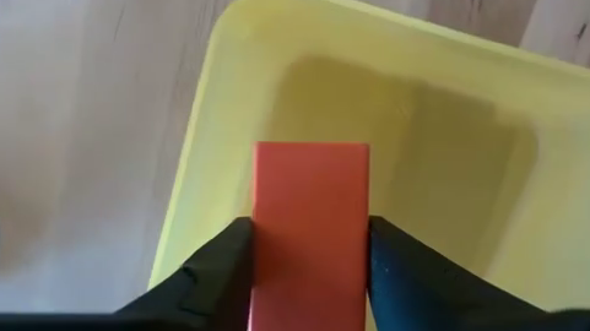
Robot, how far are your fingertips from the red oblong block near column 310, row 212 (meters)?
0.013

